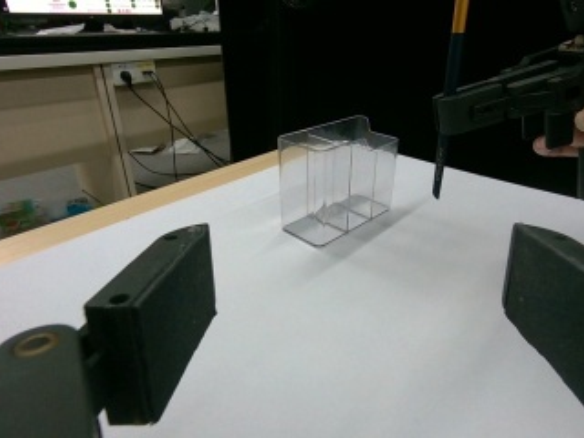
What distance separates the pen at 455,66 from the camera? If it isn't there, say 'missing'. 23.4 cm.
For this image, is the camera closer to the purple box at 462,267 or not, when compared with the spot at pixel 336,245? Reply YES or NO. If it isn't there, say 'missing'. missing
Estimate, in the real 3D scene, the distance from the spot at pixel 458,300 to the spot at pixel 318,369. 13.8 cm.
